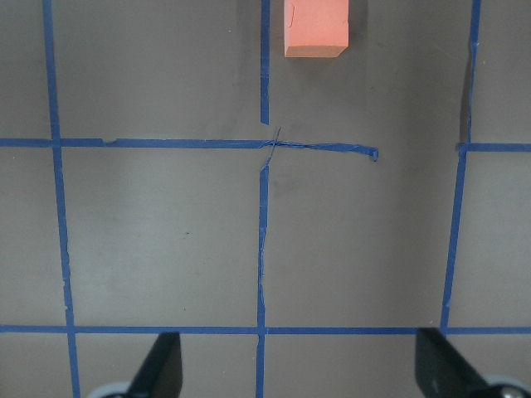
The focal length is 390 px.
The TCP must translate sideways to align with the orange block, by 1.3in to the right.
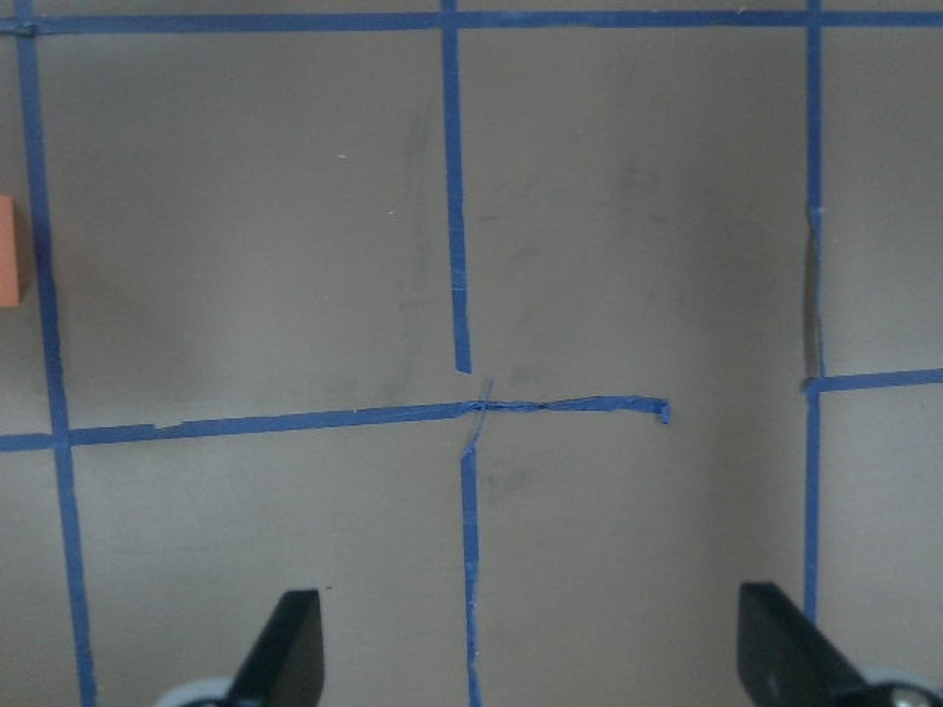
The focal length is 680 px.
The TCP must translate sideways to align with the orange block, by 11.1in to the left.
